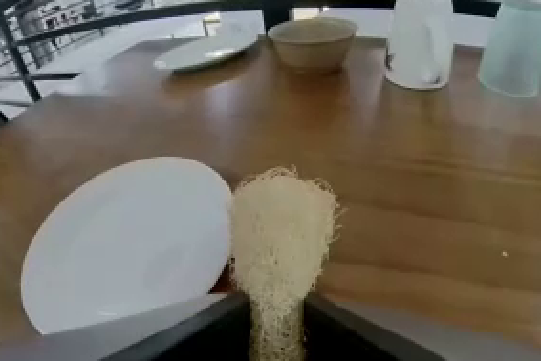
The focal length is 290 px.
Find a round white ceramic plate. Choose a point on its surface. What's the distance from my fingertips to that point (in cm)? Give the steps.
Where the fingertips would meet: pixel (269, 288), depth ~ 10.7 cm
Round white ceramic plate: pixel (184, 58), depth ~ 44.2 cm
Ahead = object depth - fingertip depth = 44.2 - 10.7 = 33.5 cm
Right of the fingertips ~ -15.8 cm
Down from the fingertips ~ -20.4 cm
Straight-line distance = sqrt(ahead**2 + right**2 + down**2) = sqrt(33.5**2 + (-15.8)**2 + (-20.4)**2) = 42.3 cm
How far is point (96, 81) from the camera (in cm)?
44.5
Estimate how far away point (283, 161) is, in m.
0.226
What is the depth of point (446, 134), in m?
0.230
